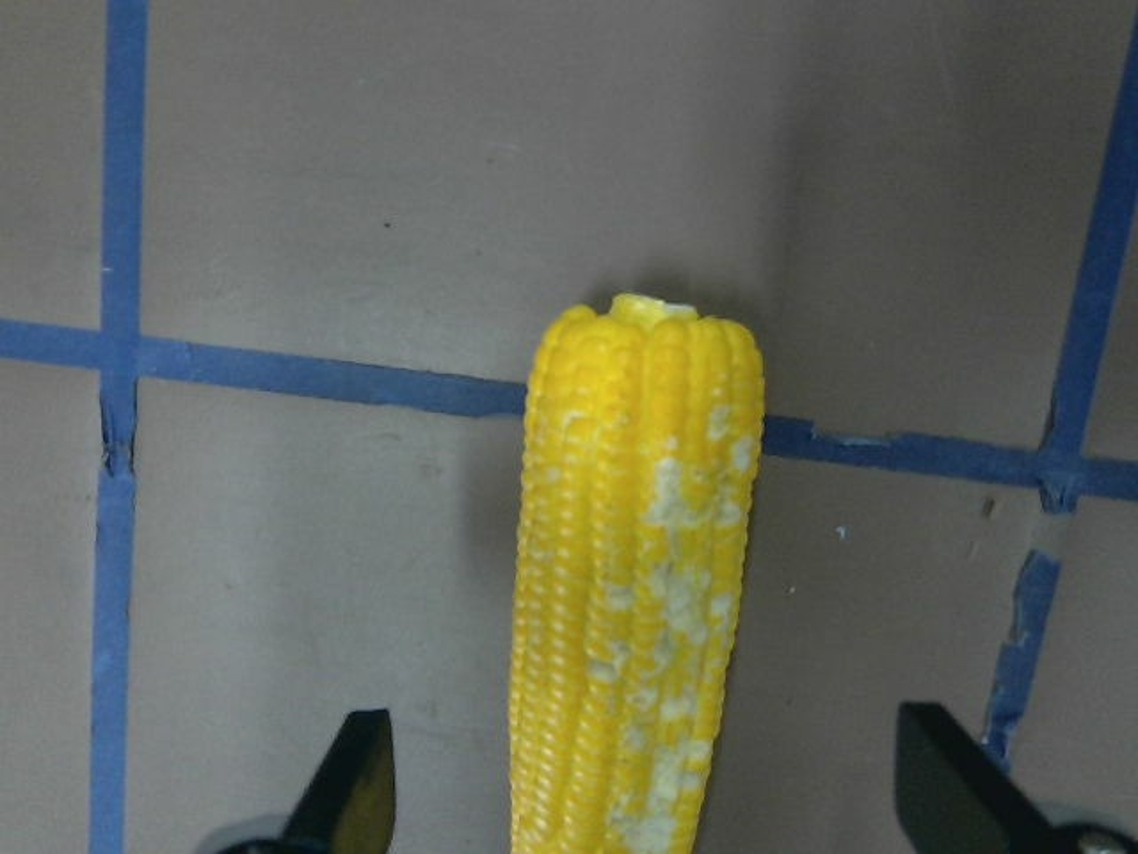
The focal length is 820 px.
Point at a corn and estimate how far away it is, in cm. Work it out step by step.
Location: (646, 390)
Endpoints: (517, 571), (741, 584)
Apparent size = √((741 − 517)² + (584 − 571)²) = 224 px
Actual size ≈ 4.8 cm
Depth = focal length × actual size / apparent size = 820 × 4.8 / 224 = 17.6 cm
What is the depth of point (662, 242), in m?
0.199
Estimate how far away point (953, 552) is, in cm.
20.9
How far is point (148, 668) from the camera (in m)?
0.224
